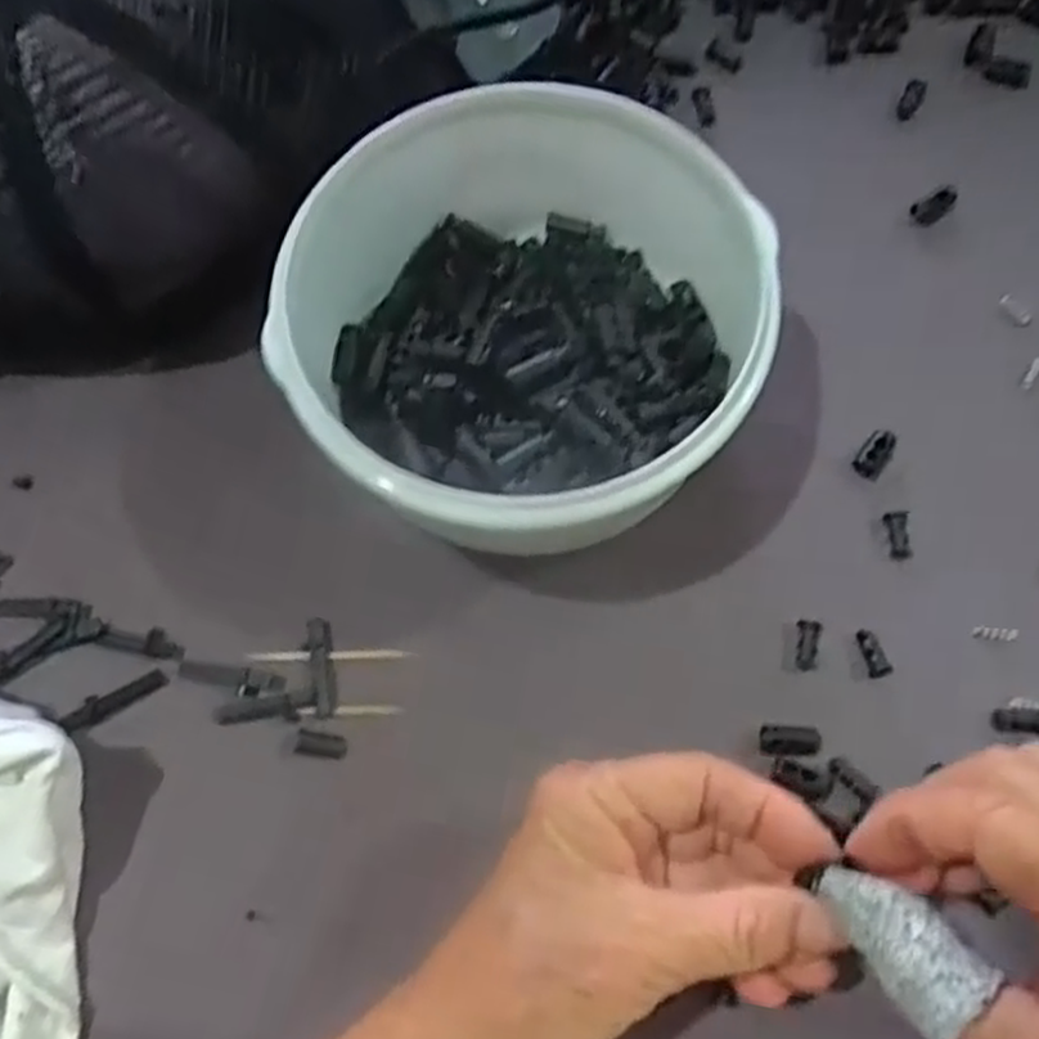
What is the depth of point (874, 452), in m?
0.365
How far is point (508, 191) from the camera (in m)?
0.307
